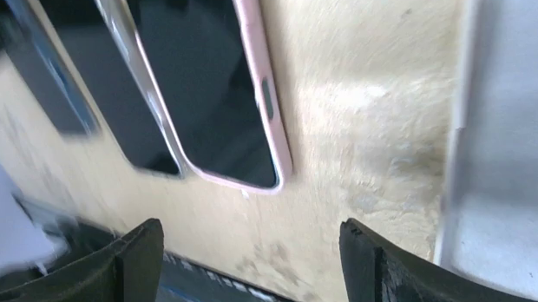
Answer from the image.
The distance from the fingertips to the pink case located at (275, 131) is 0.05 m.
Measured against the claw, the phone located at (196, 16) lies left.
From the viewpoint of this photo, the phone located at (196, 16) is 0.16 m away.
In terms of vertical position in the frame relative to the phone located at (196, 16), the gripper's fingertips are further down.
